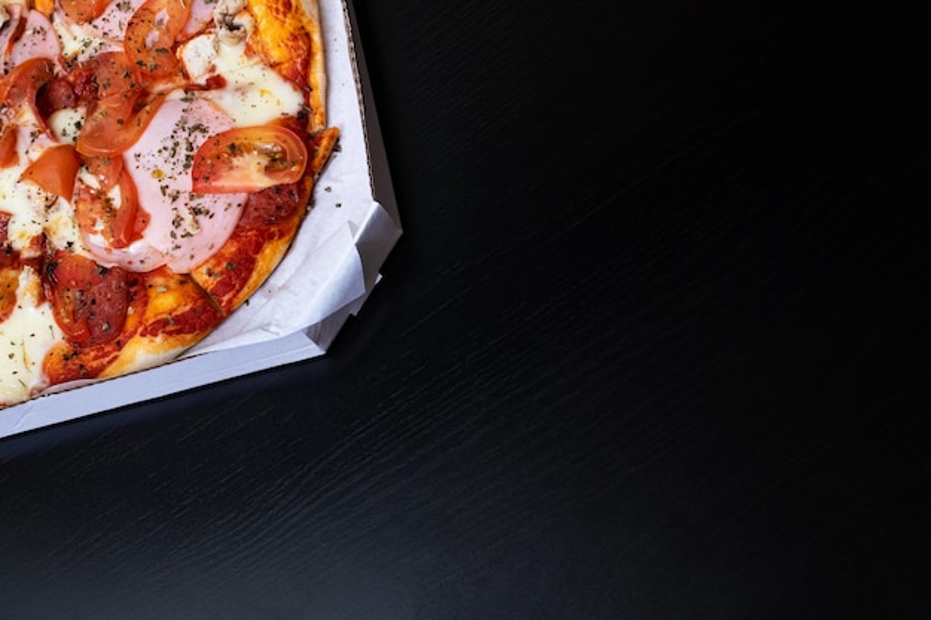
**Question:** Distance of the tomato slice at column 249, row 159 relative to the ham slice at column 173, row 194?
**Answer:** 4.8cm.

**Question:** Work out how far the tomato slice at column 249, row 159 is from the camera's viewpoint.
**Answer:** 75.2cm.

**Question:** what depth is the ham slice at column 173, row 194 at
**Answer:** 77.1cm.

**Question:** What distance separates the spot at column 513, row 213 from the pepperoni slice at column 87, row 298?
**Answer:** 22.3cm.

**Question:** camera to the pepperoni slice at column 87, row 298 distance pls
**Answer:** 77.2cm.

